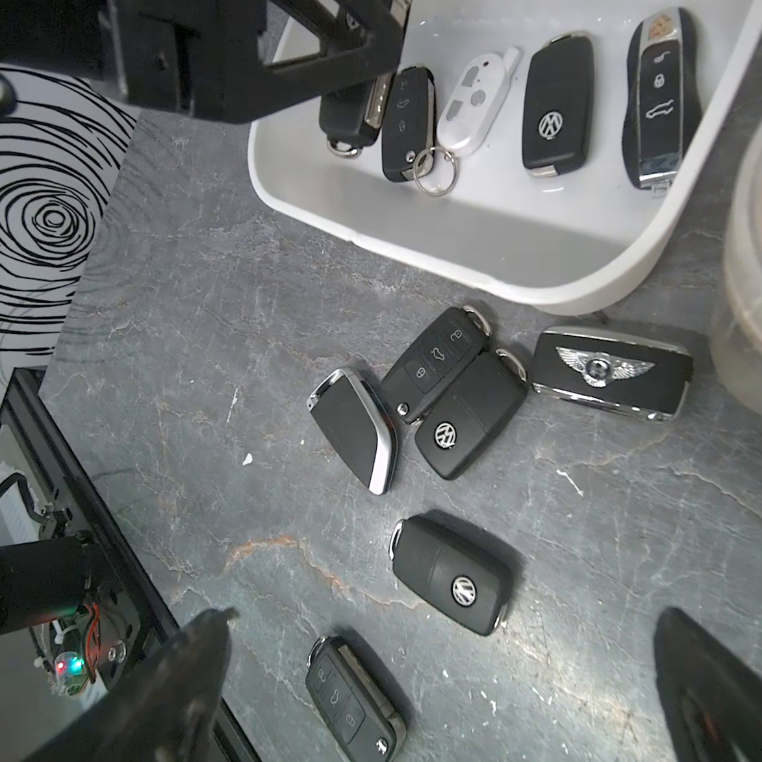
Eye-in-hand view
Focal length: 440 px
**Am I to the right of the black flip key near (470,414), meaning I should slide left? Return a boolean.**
false

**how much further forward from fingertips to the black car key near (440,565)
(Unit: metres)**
~0.092 m

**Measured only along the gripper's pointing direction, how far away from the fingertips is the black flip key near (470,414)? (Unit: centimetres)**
~12.8 cm

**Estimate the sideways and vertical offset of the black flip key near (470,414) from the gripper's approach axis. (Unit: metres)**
right by 0.013 m / down by 0.030 m

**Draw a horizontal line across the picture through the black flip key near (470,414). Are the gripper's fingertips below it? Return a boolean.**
true

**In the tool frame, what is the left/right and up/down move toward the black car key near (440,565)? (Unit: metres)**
left by 0.003 m / down by 0.090 m

